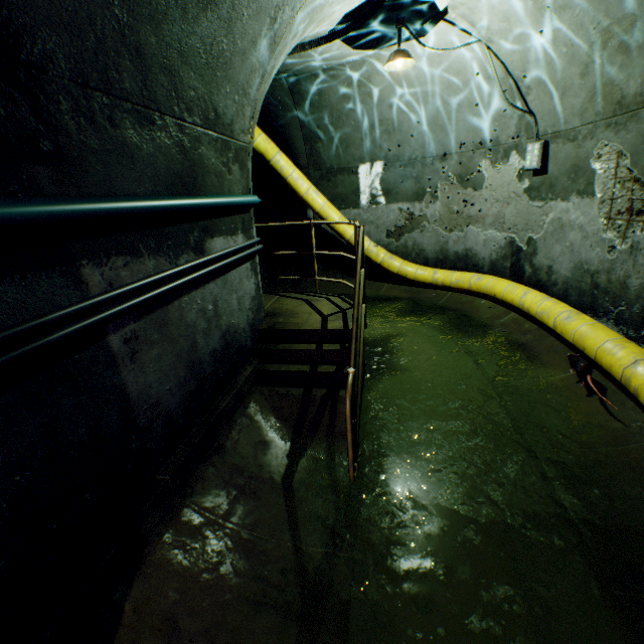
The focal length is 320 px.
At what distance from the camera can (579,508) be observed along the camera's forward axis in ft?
8.41

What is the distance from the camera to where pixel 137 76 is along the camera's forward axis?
6.66 ft

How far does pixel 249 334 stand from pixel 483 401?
3.12 m

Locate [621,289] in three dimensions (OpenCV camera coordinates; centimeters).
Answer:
(371, -41, 399)

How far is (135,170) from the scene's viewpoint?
2.15 m

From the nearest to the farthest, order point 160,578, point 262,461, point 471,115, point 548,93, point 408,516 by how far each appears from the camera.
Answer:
1. point 160,578
2. point 408,516
3. point 262,461
4. point 548,93
5. point 471,115

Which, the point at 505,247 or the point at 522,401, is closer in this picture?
the point at 522,401

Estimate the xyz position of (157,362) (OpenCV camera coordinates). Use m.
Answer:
(-1.25, 0.31, 2.44)

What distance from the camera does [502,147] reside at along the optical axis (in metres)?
5.75

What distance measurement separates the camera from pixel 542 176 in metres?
5.20

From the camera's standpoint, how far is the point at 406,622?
81.6 inches

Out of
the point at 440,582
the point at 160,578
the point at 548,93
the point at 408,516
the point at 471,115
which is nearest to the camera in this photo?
the point at 160,578

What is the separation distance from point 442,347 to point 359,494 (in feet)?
11.3

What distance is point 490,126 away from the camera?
5.74 meters

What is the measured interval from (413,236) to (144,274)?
6.82 m

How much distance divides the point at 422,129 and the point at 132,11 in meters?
6.17

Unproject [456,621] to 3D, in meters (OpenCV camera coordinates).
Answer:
(0.86, 1.91, 2.06)

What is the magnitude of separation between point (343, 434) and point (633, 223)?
163 inches

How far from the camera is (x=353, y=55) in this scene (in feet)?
17.5

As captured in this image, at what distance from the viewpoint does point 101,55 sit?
1765mm

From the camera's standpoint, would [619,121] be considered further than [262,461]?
Yes

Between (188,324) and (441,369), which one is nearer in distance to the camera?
(188,324)

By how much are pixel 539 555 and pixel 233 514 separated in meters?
2.32
